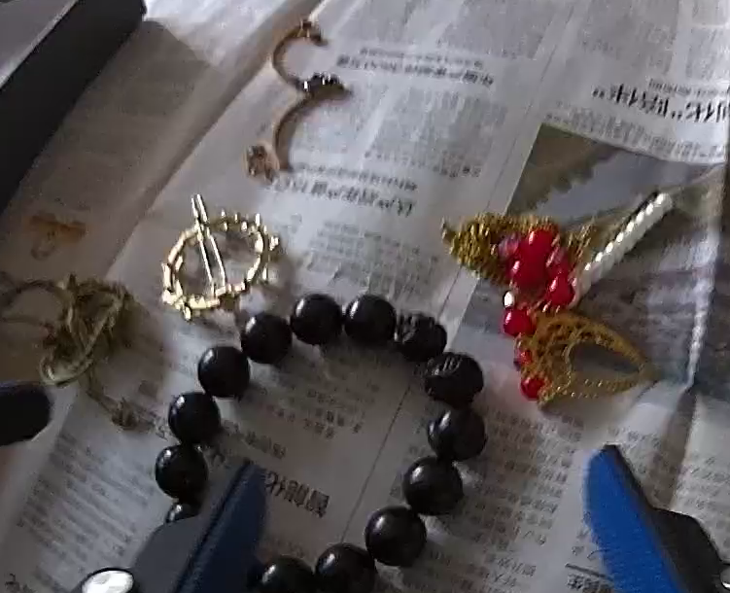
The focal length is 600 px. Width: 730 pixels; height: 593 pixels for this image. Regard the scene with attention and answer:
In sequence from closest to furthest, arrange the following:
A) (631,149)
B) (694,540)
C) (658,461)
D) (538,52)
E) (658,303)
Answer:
(694,540), (658,461), (658,303), (631,149), (538,52)

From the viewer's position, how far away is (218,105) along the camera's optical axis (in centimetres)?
23.5

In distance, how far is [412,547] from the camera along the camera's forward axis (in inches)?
5.11

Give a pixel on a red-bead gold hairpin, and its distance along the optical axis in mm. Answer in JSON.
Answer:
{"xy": [545, 295], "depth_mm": 157}

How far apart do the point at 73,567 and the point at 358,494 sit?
89 millimetres

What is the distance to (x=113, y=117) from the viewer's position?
247mm

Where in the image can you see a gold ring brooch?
(220, 270)

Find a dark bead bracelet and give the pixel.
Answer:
(317, 319)

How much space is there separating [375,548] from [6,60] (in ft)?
1.146

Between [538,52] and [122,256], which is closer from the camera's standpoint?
[122,256]

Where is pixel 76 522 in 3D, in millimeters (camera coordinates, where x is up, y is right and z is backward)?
(-65, -87, -154)

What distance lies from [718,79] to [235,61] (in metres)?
0.205

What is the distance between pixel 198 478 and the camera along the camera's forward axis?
0.147 m

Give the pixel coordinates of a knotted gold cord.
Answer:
(79, 324)

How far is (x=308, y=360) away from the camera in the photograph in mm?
167

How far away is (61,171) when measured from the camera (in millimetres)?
235

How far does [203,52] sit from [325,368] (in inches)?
6.94

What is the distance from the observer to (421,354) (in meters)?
0.157

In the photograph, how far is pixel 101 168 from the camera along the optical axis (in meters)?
0.229

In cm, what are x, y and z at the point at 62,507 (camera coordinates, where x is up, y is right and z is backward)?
(-6.2, -9.3, -15.7)

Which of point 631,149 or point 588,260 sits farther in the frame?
point 631,149
